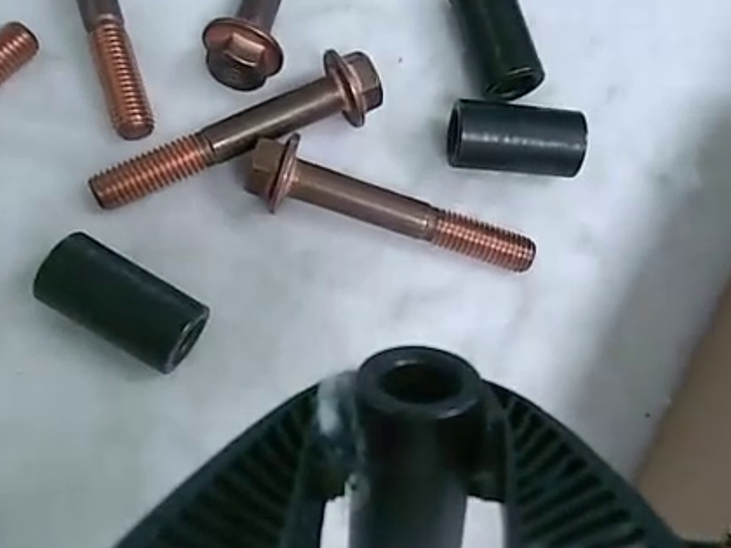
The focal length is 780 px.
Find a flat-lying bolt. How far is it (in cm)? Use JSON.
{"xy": [347, 89], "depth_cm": 20.6}
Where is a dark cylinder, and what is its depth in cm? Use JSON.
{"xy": [84, 279], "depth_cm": 17.6}
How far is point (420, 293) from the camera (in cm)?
20.6
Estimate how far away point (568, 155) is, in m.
0.213
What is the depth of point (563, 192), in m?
0.222
